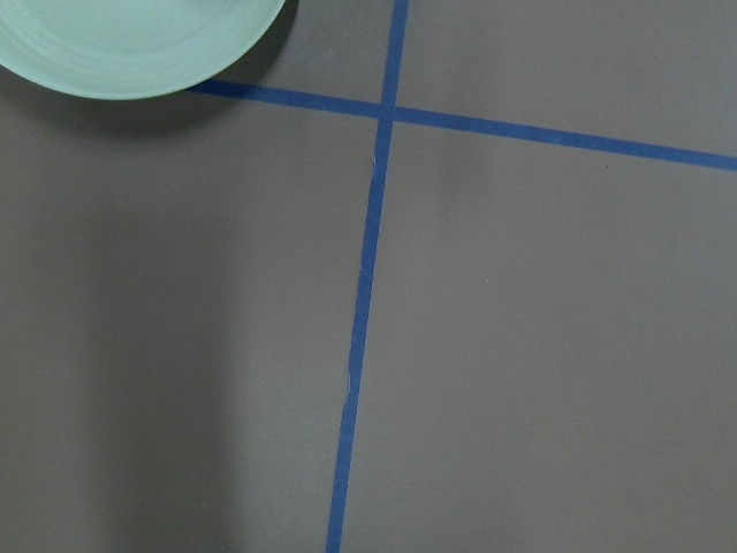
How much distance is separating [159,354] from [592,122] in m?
0.349

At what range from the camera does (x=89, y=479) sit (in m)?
0.362

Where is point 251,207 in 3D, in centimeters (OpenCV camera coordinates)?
(-8.0, -4.6, 36.4)

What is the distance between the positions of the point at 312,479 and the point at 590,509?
21.4 cm

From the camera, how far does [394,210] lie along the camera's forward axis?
375mm

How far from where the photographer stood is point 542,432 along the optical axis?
39.8cm

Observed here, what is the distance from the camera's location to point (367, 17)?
36.5cm

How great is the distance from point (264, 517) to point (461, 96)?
1.084ft

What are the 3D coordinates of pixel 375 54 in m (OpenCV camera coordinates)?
(0.005, -0.152, 0.367)

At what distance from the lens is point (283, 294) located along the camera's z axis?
1.213ft

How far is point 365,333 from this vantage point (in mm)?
378

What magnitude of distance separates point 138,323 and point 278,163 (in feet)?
0.472

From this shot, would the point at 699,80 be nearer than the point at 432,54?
No

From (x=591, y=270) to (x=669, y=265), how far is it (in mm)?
63

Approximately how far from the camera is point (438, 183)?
378 millimetres

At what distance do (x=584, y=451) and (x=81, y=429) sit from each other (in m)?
0.362

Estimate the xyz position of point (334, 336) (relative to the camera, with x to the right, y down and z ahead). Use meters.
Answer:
(-0.024, 0.044, 0.376)

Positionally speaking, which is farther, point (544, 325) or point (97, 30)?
point (544, 325)

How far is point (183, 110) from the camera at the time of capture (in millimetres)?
355

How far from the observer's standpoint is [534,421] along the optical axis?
0.397 meters
